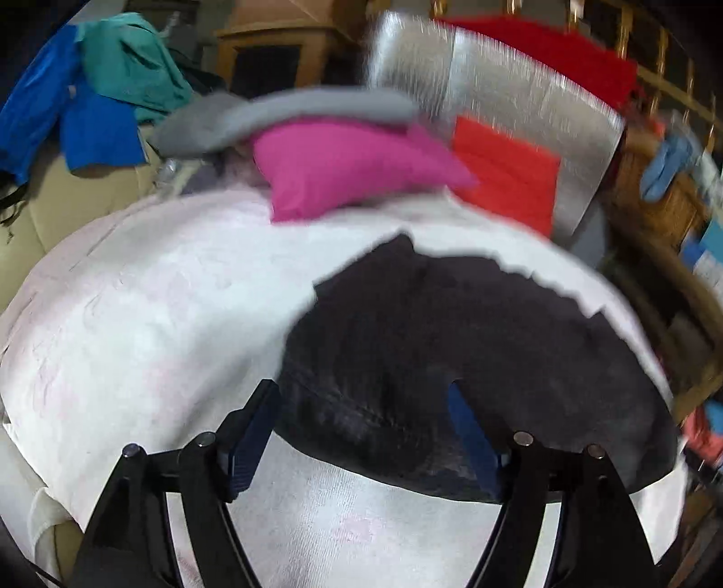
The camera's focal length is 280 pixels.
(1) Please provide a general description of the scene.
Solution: A two-fingered gripper is positioned over a white, cloth-like surface on which a dark fabric item is spread. Behind it are brightly coloured soft items and a shiny silver panel. The surroundings appear to be a cluttered indoor space with clothing and wooden furniture.
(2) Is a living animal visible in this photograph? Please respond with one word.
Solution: No
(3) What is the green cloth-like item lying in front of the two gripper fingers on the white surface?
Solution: The cloth-like item in front of the gripper fingers is black or very dark, not green.
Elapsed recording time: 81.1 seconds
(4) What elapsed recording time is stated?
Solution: 81.1 seconds
(5) What distance separates the red cushion at (x=505, y=177) from the camera?
Solution: 70.9 centimetres or so.
